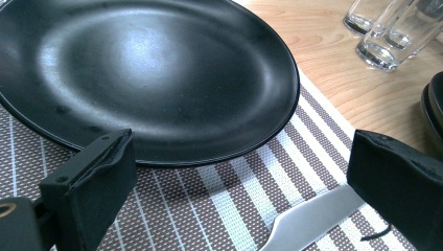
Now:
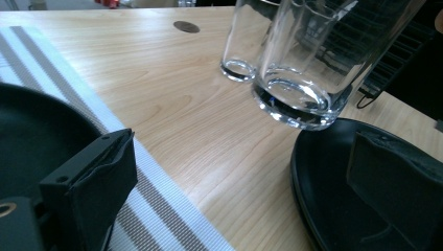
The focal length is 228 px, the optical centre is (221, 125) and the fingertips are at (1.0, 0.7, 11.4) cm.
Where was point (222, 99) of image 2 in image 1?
[347, 45]
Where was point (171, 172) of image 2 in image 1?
[314, 81]
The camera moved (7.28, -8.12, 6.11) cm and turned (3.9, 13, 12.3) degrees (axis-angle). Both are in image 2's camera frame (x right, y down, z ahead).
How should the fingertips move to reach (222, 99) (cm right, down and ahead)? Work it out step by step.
Same point in image 1: (347, 45)
Lens distortion: small
Without the rotation = (347, 45) rotated by (-3.9, -13, -12.3) degrees = (269, 51)
Parallax in y = 51 - 99 = -48 px
Pixels from centre = 51 - 125 = -74 px
Depth = (focal length · move down - pixels from centre · move ahead) / parallax = (228 · (-8.12) - (-74) · 6.11) / (-48) = (-1851.36 - (-452.14)) / (-48) = -1399.22 / (-48) = 29.2 cm
Right of the camera = (x - centre x) · depth / focal length = (222 - 221) · 29.2 / 228 = 0.1 cm
Down from the camera = (y - centre y) · depth / focal length = (99 - 125) · 29.2 / 228 = -3.3 cm
Offset = (right, down, depth) - fingertips = (0.1, -3.3, 29.2) - (1.0, 0.7, 11.4) = (-0.9, -4.0, 17.8) cm
If I closed now, would that point be between the fingertips? no
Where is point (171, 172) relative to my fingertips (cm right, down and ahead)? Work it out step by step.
Same point in image 1: (314, 81)
Lens distortion: small
Without the rotation = (314, 81) rotated by (-3.9, -13, -12.3) degrees = (249, 87)
Parallax in y = 87 - 172 = -85 px
Pixels from centre = 87 - 125 = -38 px
Depth = (focal length · move down - pixels from centre · move ahead) / parallax = (228 · (-8.12) - (-38) · 6.11) / (-85) = (-1851.36 - (-232.18)) / (-85) = -1619.18 / (-85) = 19.0 cm
Right of the camera = (x - centre x) · depth / focal length = (171 - 221) · 19.0 / 228 = -4.2 cm
Down from the camera = (y - centre y) · depth / focal length = (172 - 125) · 19.0 / 228 = 3.9 cm
Offset = (right, down, depth) - fingertips = (-4.2, 3.9, 19.0) - (1.0, 0.7, 11.4) = (-5.2, 3.2, 7.6) cm
If I closed now, would that point be between the fingertips? no
